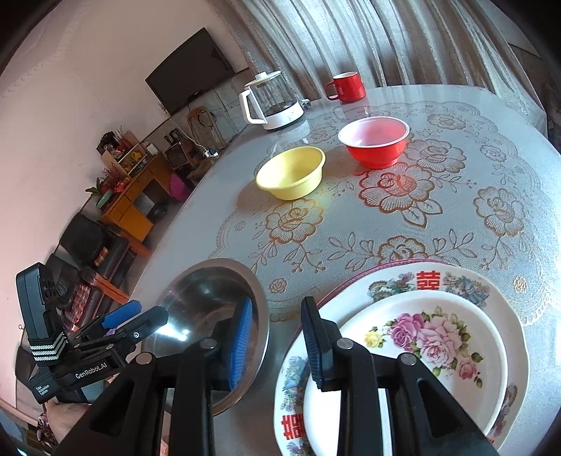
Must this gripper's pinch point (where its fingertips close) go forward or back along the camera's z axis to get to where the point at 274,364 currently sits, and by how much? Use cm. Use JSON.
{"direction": "forward", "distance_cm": 5.9}

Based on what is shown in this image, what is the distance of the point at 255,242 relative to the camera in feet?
1.014

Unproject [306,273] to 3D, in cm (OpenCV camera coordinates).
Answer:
(3.4, 3.1, 24.0)

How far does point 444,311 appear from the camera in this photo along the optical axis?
0.120 metres

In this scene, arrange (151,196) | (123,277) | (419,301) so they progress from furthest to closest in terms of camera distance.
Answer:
(151,196) → (123,277) → (419,301)

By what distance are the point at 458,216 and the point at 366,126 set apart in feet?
0.717

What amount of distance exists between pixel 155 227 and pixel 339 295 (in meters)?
2.990

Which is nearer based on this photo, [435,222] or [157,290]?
[435,222]

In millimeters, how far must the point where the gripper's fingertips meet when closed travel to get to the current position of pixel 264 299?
51

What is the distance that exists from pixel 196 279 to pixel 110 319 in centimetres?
12.4

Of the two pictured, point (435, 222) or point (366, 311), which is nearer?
point (366, 311)

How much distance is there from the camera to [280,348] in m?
0.197

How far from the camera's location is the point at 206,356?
7.1cm

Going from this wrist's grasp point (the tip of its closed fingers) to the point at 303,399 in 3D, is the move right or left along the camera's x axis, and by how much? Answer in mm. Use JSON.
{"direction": "right", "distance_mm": 19}

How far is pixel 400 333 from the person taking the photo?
138 mm

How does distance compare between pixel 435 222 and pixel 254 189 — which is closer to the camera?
pixel 435 222

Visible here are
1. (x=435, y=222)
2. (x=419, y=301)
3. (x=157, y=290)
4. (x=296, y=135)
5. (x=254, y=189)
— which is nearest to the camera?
(x=419, y=301)

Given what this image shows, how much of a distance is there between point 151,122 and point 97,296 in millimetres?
2193

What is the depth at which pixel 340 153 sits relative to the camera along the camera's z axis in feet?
1.183

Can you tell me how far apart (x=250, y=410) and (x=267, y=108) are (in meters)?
0.669

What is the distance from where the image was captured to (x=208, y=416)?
4.5cm

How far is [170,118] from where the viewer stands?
2009 millimetres

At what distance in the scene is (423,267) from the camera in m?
0.140

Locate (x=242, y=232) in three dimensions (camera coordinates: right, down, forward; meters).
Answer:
(-0.052, -0.020, 0.337)

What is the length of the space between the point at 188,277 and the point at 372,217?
9.30 inches

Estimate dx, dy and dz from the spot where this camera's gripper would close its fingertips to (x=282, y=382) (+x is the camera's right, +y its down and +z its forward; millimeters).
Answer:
(3, 65, 7)

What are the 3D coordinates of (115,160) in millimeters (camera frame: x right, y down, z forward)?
(-2177, -1152, 2145)
